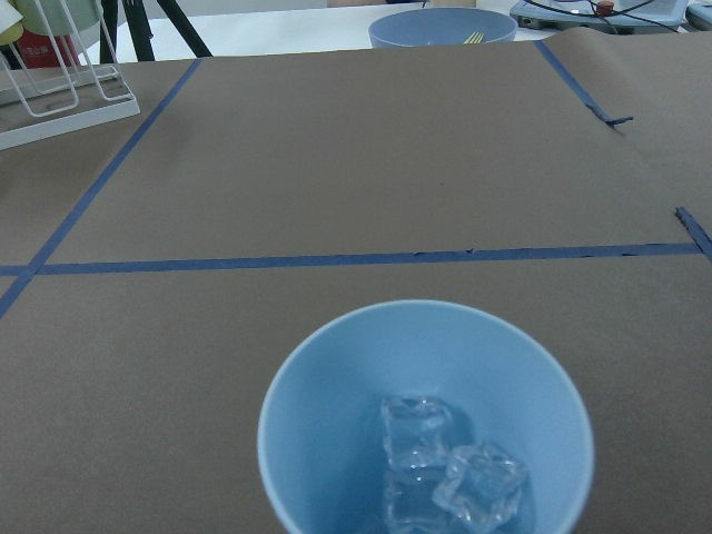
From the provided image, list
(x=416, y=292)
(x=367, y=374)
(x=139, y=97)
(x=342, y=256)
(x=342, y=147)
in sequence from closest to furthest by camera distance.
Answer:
(x=367, y=374) → (x=416, y=292) → (x=342, y=256) → (x=342, y=147) → (x=139, y=97)

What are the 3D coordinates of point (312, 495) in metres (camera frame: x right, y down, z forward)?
(-0.013, 0.067, 0.153)

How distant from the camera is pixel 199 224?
0.347 meters

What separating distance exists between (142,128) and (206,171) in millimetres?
120

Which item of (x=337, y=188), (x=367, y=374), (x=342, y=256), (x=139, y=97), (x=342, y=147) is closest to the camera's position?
(x=367, y=374)

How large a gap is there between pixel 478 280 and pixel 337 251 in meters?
0.086

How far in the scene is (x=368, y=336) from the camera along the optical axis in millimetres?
150

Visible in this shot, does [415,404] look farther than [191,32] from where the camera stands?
No

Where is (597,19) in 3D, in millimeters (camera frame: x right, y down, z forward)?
(423, -440, 904)

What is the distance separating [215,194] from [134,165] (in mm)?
94

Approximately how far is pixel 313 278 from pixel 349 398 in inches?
5.76

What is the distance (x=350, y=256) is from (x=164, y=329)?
112mm

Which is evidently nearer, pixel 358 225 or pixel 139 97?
pixel 358 225

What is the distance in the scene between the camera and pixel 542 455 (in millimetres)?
135

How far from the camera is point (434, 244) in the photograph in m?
0.315

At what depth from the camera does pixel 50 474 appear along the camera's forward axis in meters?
0.211

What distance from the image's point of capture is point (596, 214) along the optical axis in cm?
32.8

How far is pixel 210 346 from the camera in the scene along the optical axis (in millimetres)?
261

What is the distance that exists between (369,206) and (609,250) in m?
0.150

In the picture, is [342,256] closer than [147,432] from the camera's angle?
No

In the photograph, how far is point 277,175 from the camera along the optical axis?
1.289 feet

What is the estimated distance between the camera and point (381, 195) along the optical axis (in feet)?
1.186

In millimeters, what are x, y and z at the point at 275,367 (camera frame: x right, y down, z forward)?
(-39, 47, 248)
